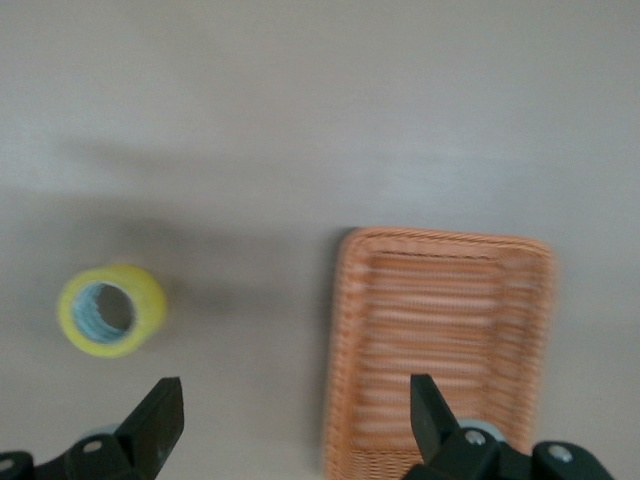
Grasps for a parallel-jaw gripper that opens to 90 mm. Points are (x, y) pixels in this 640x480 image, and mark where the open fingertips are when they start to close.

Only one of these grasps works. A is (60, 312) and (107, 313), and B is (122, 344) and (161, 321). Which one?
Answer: A

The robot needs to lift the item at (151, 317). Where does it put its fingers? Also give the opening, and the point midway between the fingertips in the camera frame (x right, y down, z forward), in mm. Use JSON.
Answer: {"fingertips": [[126, 323], [141, 351]], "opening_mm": 40, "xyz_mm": [-236, 121, 484]}

